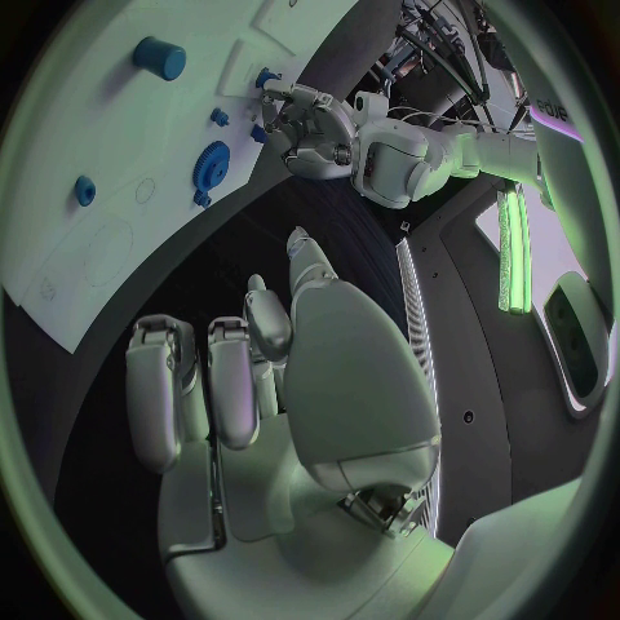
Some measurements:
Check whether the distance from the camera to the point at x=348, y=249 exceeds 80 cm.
yes
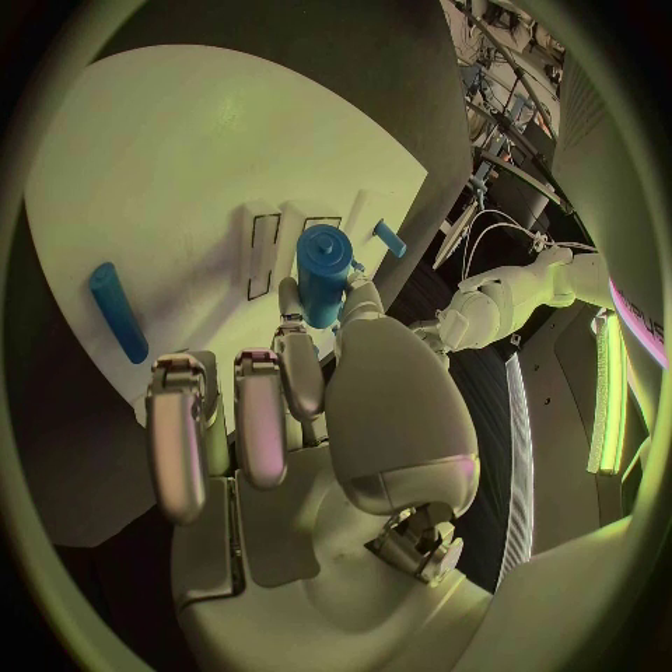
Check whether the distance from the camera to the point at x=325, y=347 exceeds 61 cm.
no
